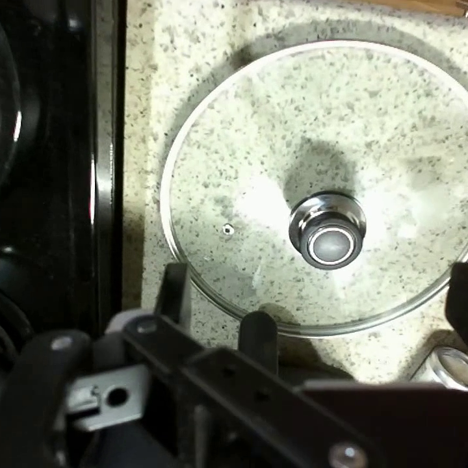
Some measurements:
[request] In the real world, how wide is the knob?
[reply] 56 mm
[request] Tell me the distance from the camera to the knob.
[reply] 338 mm
